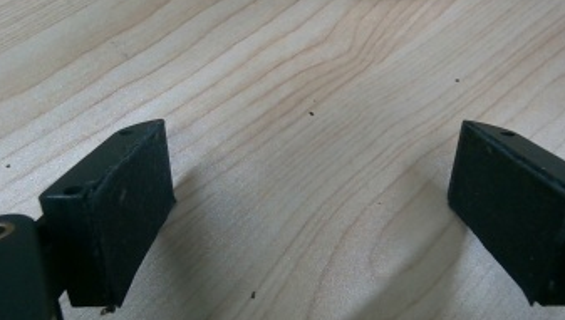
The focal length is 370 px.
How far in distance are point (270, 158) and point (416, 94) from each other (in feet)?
0.169

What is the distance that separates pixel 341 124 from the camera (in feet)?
0.364

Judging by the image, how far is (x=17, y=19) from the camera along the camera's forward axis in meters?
0.127

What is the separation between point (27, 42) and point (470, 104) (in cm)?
14.9

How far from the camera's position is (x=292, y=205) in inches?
3.98

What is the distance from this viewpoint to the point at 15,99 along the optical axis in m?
0.115

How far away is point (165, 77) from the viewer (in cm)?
11.8

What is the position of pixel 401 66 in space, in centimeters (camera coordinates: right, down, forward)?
(4.0, -3.1, 12.0)

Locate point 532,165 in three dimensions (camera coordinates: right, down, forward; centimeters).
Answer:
(4.6, 0.1, 6.6)

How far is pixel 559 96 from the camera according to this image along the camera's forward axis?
11.6 centimetres

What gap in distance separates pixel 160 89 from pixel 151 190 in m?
0.046

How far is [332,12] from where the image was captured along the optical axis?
12.9cm

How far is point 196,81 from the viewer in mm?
117

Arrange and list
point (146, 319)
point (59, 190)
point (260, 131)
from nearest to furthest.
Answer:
point (59, 190), point (146, 319), point (260, 131)

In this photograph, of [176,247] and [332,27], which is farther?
[332,27]

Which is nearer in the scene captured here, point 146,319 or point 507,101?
point 146,319

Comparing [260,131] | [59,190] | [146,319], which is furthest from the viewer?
[260,131]

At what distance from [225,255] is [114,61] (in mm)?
75

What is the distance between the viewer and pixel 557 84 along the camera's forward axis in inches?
4.63

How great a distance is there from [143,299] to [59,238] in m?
0.036

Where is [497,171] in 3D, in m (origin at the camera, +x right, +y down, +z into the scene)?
(0.044, 0.002, 0.074)

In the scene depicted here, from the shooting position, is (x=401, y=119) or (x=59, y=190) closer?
(x=59, y=190)

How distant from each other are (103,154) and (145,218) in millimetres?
16
